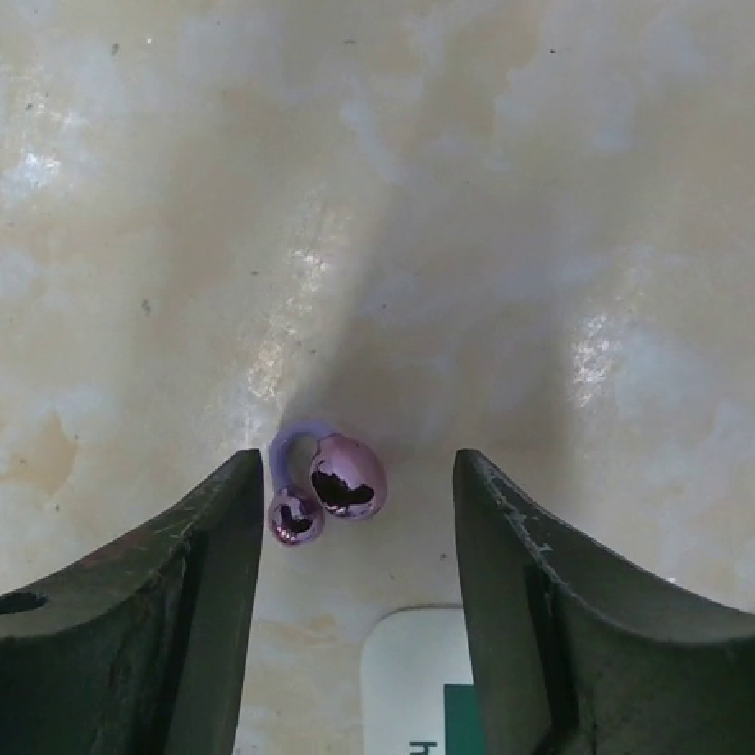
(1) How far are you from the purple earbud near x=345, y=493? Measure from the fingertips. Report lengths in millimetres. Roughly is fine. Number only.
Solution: 11
